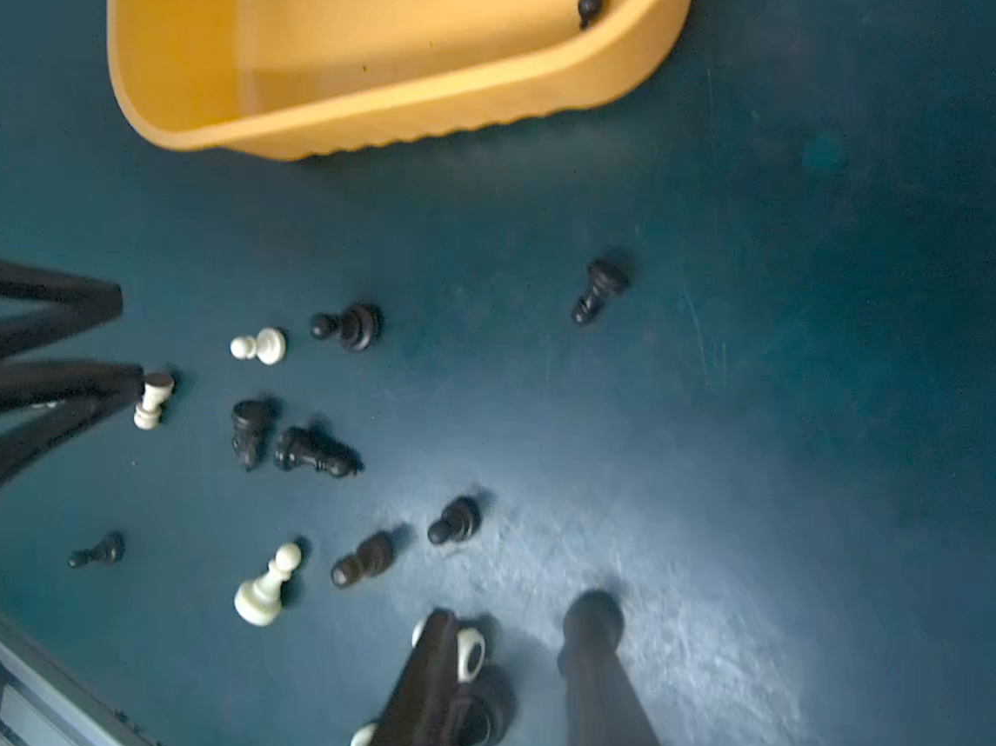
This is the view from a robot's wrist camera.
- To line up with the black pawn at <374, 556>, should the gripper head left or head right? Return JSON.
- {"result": "left"}
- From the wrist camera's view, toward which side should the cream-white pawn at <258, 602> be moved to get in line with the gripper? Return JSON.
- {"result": "right"}
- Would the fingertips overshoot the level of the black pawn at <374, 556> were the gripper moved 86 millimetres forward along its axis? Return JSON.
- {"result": false}
